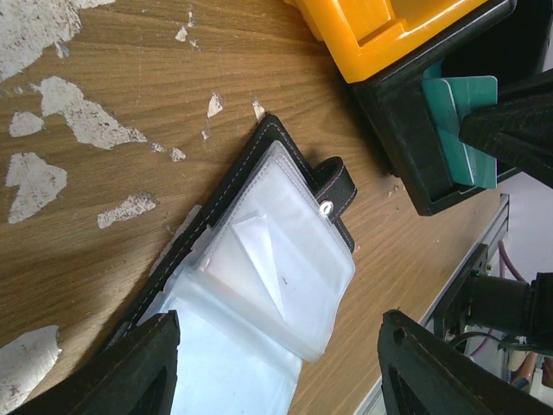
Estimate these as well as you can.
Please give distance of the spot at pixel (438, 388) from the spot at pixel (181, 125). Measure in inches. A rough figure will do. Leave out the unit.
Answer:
4
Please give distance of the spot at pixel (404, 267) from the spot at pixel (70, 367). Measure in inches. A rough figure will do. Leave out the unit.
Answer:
10
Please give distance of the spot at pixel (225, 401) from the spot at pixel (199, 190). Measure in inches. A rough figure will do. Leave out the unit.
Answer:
3
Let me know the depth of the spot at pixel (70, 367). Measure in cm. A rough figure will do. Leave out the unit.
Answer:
10
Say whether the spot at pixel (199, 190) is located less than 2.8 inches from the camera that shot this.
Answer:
No.
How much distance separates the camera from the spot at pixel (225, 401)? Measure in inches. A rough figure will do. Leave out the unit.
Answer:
5
